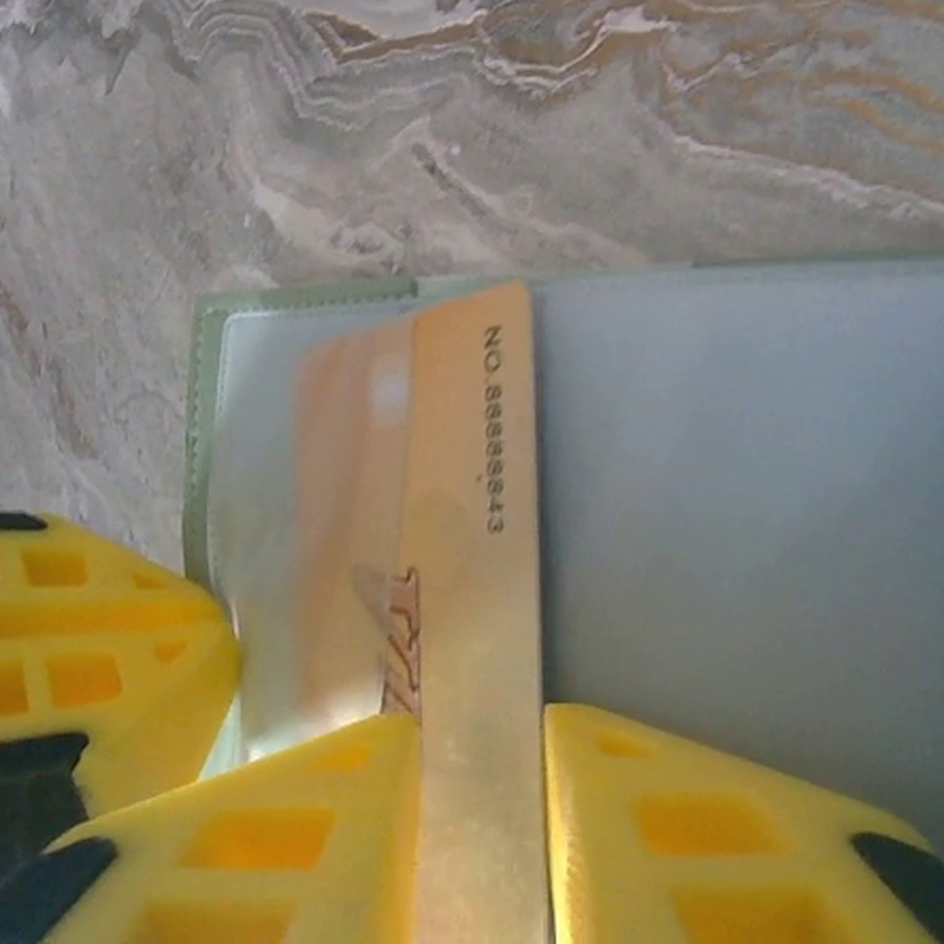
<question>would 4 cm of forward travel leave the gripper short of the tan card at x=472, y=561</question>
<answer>no</answer>
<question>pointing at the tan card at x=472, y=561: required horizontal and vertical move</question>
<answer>left: 0.1 cm, then up: 1.1 cm</answer>
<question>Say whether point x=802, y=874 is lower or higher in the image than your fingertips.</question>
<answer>lower</answer>
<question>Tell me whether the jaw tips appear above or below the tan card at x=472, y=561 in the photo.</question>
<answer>below</answer>
